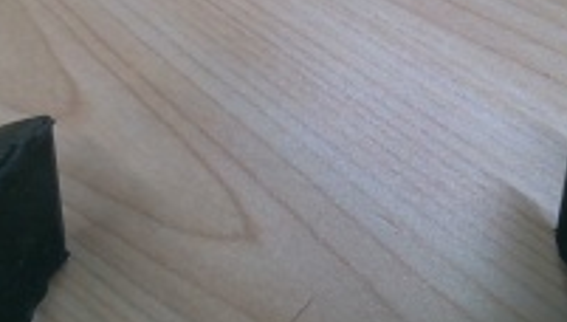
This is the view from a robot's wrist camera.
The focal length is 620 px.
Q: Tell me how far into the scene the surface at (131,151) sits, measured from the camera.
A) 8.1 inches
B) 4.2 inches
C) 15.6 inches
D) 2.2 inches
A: B
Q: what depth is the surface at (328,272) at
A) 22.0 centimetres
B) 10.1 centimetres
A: B
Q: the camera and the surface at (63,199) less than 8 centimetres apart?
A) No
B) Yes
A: A
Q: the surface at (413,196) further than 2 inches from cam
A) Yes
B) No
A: A
